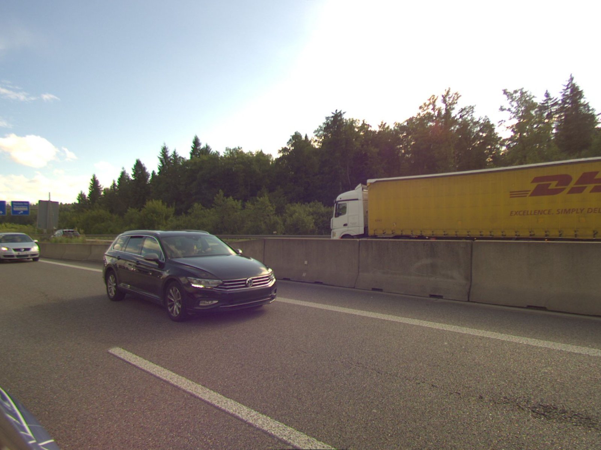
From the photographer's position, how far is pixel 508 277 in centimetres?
684

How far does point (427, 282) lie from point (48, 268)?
1614 cm

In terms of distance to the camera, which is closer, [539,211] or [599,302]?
[599,302]

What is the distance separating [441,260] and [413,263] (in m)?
0.63

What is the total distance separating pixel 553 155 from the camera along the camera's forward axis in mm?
56810

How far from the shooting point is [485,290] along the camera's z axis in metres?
7.05

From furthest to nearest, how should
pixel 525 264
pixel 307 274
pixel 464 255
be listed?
pixel 307 274, pixel 464 255, pixel 525 264

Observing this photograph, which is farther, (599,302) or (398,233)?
(398,233)

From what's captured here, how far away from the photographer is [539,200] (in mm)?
15470

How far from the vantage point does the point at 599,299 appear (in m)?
5.88

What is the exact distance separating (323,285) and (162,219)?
5790 centimetres

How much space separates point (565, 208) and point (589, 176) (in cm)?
141

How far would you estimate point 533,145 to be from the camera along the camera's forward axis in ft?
182

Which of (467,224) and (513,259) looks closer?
(513,259)

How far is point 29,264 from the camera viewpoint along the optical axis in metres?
18.8

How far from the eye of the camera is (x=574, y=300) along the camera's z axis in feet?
20.0

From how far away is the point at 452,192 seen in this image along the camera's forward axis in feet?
58.9

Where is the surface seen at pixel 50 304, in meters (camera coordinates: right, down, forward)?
(-5.15, 1.60, 7.93)

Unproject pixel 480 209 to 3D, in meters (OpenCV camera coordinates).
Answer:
(8.38, -0.73, 17.08)

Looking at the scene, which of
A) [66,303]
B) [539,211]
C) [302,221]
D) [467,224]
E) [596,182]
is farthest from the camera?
[302,221]

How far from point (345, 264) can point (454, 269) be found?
2.74 metres

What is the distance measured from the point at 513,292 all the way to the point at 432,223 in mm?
12259

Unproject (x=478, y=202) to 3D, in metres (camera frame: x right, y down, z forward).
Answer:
(8.32, -1.02, 17.16)
